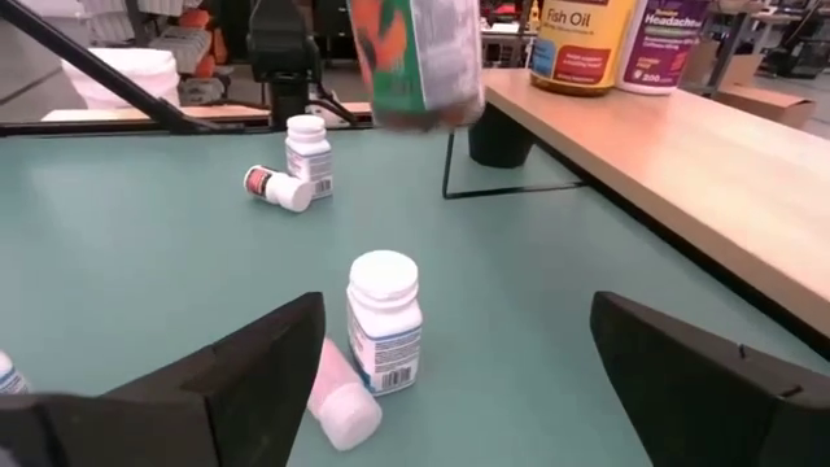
Q: Looking at the image, does the white-capped bottle seen at [13, 382] sit to the right of the end effector?
A: no
Q: Looking at the image, how far left or right of the fingertips is the white bottle seen at [384, 310], in millimetres?
A: left 29 mm
Q: How far past the fingertips, in the pointing direction, is the white bottle seen at [384, 310], in millimetres?
A: 108 mm
Q: How far must the jaws travel forward to reach the level of the white-capped bottle seen at [13, 382], in millimetres?
A: 70 mm
